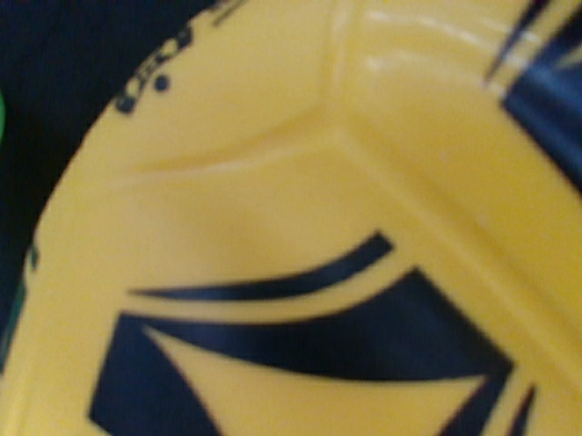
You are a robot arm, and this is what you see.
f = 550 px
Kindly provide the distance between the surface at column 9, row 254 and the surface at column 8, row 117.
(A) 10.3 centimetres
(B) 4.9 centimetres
(B)
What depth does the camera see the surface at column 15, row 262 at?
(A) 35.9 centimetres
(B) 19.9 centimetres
(B)
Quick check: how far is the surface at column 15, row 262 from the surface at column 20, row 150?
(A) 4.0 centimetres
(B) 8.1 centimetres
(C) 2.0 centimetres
(A)
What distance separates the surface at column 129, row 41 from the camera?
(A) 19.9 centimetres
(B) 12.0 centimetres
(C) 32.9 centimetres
(A)
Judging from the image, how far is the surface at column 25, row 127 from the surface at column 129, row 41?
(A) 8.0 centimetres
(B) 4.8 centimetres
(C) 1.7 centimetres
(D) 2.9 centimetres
(B)
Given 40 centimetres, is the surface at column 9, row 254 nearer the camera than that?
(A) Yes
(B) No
(A)
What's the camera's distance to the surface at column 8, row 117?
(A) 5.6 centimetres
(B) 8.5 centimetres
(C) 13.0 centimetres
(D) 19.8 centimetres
(D)
